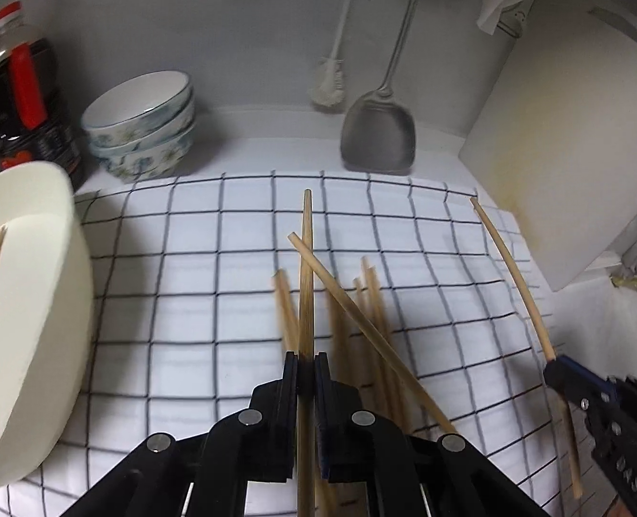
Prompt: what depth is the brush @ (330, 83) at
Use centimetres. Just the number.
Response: 31.3

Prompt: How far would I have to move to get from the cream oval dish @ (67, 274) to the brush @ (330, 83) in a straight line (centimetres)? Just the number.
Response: 33.2

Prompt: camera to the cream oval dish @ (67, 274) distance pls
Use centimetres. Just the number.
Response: 11.9

